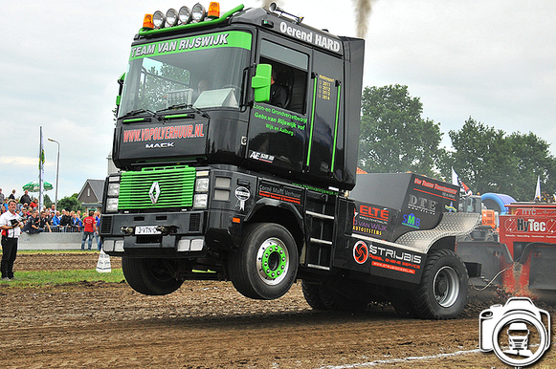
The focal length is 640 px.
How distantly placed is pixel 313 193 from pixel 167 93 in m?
2.24

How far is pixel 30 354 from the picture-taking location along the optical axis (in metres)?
6.16

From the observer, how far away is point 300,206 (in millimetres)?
8101

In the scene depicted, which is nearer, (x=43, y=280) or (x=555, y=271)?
(x=555, y=271)

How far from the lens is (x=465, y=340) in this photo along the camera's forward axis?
7712 mm

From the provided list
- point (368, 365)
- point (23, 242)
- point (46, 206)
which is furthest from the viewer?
point (46, 206)

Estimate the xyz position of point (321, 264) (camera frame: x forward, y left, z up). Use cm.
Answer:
(839, -56, -104)

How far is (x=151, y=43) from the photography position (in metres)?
8.36

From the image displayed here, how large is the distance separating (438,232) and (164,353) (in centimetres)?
552

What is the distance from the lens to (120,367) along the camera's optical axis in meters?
5.61

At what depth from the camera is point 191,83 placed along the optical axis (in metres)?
7.91

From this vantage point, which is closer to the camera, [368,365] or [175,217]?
[368,365]

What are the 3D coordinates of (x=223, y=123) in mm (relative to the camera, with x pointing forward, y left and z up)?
(7418, 628, 700)

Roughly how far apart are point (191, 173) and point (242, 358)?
230cm

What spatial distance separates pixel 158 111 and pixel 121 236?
1609 mm

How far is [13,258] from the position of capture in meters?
15.0

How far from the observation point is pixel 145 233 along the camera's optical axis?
762cm

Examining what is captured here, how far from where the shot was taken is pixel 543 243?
11811mm

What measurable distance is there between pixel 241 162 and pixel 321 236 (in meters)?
1.59

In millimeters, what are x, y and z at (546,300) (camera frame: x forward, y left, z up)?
(11684, -4899, -2118)

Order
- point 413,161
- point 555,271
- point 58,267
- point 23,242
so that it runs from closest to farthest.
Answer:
point 555,271 → point 58,267 → point 23,242 → point 413,161

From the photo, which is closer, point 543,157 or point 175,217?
point 175,217

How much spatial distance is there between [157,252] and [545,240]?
765cm
